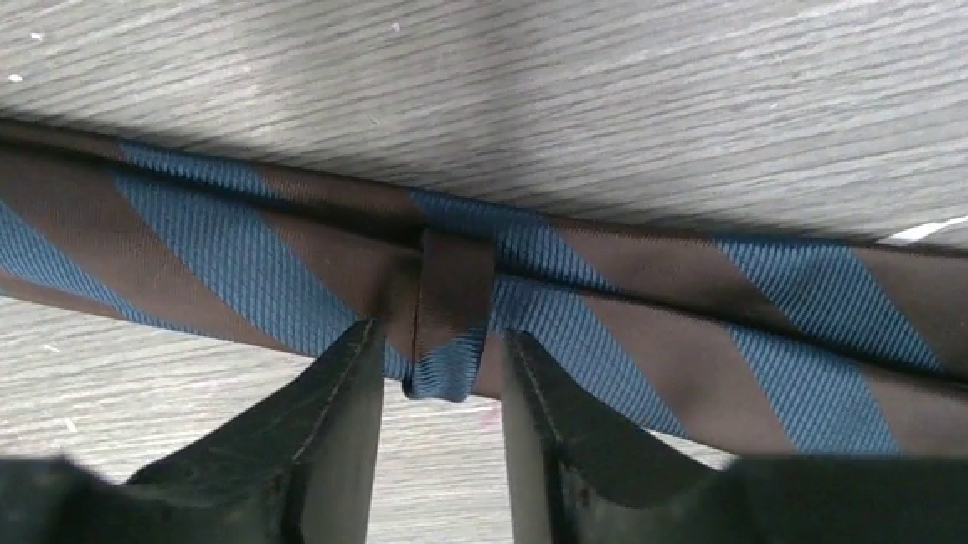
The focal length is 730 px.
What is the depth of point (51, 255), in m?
0.16
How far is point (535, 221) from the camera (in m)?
0.15
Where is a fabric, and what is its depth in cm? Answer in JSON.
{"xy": [771, 345], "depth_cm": 15.4}
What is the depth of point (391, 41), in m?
0.13
